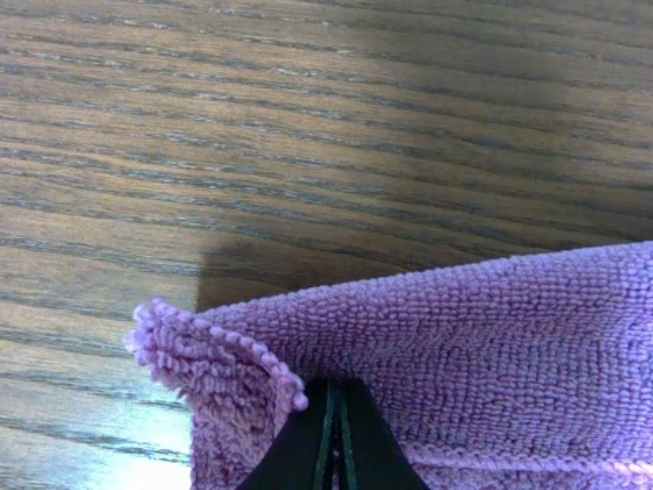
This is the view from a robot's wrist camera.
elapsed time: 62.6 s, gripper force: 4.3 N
Operator: what depth is the point at (419, 438) at
A rough figure will do.
Robot: 9 centimeters
Operator: Is the point at (403, 119) located more distant from the camera compared to the point at (320, 402)?
Robot: yes
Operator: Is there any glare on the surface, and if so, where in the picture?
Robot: Yes, at the lower left
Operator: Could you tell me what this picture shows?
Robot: A fuzzy purple cloth with one corner folded over lies on a wood-grain surface, with dark gripper tips at the bottom edge.
Operator: distance from the point at (321, 142) to the point at (475, 459)? A rough figure will do.
Robot: 8 centimeters
Operator: Say how far the cloth near (509, 355) is from the point at (442, 66). A rough figure will do.
Robot: 7 centimeters
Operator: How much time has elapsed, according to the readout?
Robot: 62.6 s
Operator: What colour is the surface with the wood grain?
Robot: Brown
